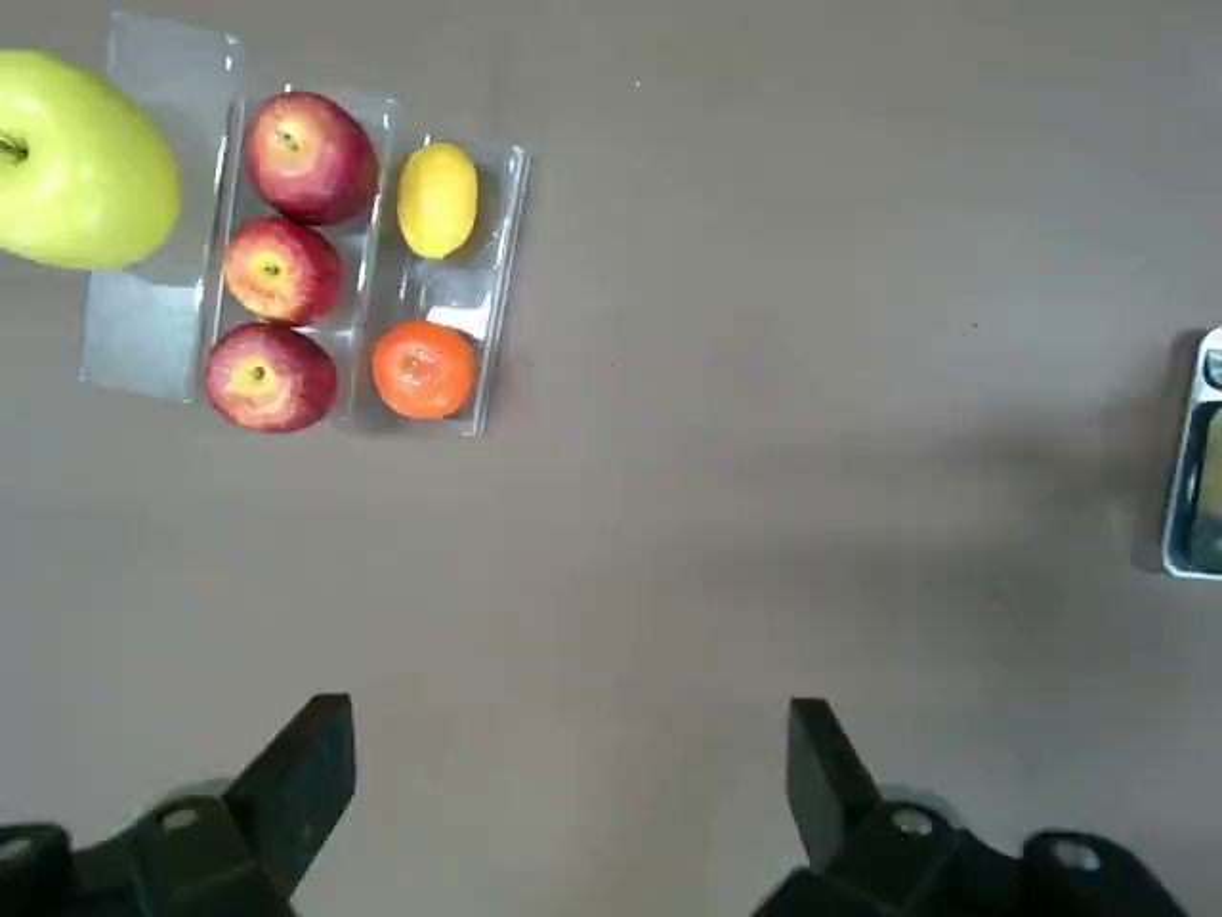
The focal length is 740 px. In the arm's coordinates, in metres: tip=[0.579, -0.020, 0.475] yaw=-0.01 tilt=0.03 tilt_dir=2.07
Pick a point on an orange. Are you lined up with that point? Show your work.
Orange: at (422, 358)
Spot straight below the gripper: (621, 470)
Offset right in the image ≈ -0.144 m
Offset up in the image ≈ 0.092 m
Image right, in the arm's axes = (cos(yaw), sin(yaw)) = (cos(-0.01), sin(-0.01)) = (1.000, -0.010)
Image up, in the arm's axes = (-sin(yaw), cos(yaw)) = (0.010, 1.000)
Move = offset right · image right + offset up · image up = -0.144 · (1.000, -0.010) + 0.092 · (0.010, 1.000) = (-0.143, 0.093) m
Target = tip + move = (0.579, -0.020) + (-0.143, 0.093) = (0.436, 0.073) m
Distance to move = √((-0.143)² + 0.093²) = 0.171 m
Lined up (within 0.02 m)? 0.171 ≥ 0.02, so no
